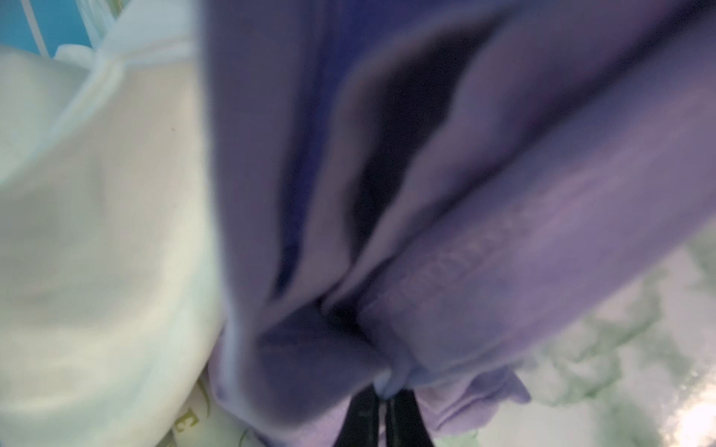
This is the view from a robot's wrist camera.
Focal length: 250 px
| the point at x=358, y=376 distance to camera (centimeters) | 7.4 |
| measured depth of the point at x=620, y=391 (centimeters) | 6.7 |
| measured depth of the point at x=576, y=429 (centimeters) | 7.7 |
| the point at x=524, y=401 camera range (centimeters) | 8.3 |
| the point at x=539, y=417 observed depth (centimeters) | 8.2 |
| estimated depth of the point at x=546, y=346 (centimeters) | 7.4 |
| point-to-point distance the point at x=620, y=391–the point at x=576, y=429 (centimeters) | 2.0 |
